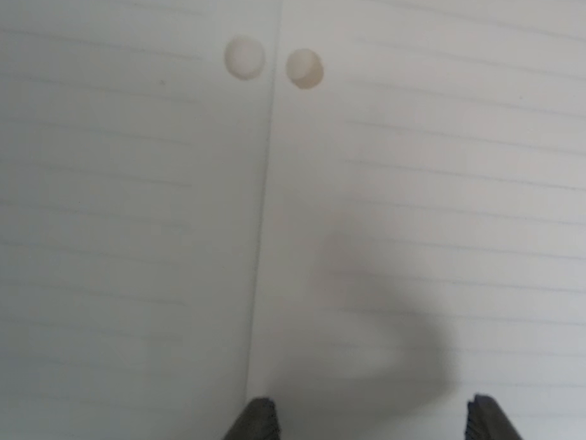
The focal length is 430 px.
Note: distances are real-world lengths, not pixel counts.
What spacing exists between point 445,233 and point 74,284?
0.080m

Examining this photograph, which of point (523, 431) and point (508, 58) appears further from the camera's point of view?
point (523, 431)

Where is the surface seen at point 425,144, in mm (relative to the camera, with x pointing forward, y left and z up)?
(91, -30, 16)

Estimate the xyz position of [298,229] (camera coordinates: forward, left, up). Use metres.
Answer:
(0.096, -0.002, -0.002)

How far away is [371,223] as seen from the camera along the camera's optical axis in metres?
0.095

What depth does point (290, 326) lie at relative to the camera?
0.333ft

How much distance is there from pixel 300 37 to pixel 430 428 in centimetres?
9.3

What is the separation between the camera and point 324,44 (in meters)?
0.086

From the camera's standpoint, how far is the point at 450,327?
101 mm

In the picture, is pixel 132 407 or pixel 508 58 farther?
pixel 132 407

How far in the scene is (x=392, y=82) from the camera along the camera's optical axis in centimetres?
8.8

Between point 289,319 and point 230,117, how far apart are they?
0.044 m

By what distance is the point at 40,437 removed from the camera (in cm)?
10.9

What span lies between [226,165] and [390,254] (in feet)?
0.133

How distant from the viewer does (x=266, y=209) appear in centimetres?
9.5

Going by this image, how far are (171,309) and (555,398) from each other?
0.097m

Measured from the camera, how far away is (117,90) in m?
0.090

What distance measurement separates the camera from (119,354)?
4.08 inches

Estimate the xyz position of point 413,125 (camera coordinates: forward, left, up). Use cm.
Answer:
(9.0, -2.7, 1.9)

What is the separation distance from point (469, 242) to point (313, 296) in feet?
0.125
